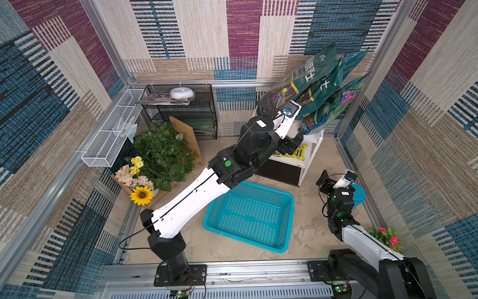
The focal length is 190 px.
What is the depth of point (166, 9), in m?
0.720
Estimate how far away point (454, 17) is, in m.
0.575
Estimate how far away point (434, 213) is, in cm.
65.2
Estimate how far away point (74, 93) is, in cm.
64.9
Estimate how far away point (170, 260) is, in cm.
47.8
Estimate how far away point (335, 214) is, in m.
0.650
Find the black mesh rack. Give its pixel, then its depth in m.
(200, 114), 1.129 m
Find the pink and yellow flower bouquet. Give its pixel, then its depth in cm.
(129, 175), 75.6 cm
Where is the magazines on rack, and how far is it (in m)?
(162, 98), 0.927 m
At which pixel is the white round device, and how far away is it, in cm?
(181, 93), 87.8 cm
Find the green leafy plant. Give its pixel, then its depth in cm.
(159, 148), 83.8 cm
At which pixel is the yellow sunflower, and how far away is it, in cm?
(141, 195), 71.2 cm
